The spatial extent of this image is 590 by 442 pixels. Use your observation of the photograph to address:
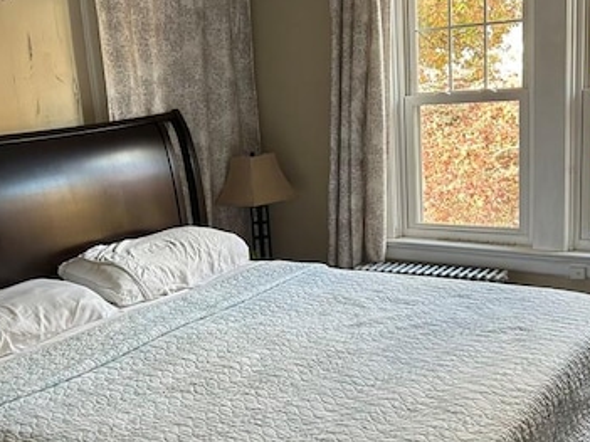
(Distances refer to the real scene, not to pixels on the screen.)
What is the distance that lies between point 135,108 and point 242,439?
217cm

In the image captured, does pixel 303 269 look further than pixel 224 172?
No

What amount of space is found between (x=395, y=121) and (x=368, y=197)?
391mm

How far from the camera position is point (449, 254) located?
382 cm

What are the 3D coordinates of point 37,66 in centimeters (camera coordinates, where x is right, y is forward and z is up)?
(-105, 329, 63)

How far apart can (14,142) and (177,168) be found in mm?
819

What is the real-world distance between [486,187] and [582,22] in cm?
83

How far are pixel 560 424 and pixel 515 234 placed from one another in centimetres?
180

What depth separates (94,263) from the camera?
2.97m

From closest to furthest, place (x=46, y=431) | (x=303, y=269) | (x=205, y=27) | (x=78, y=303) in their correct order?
(x=46, y=431), (x=78, y=303), (x=303, y=269), (x=205, y=27)

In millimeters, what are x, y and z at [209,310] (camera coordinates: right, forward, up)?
(-300, 2775, -312)

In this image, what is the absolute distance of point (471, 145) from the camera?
379cm

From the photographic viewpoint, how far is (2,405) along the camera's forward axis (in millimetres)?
2032

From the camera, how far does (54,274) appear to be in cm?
305

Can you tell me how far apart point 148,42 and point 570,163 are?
76.9 inches

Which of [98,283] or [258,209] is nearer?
[98,283]

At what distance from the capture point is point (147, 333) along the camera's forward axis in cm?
253

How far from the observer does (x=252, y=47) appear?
4226 millimetres

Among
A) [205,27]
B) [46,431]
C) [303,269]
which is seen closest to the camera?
[46,431]

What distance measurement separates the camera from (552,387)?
2.02 meters

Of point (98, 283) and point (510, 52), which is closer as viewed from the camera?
point (98, 283)

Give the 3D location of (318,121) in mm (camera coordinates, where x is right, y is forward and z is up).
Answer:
(119, 4096, 504)

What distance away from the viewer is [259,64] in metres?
4.25
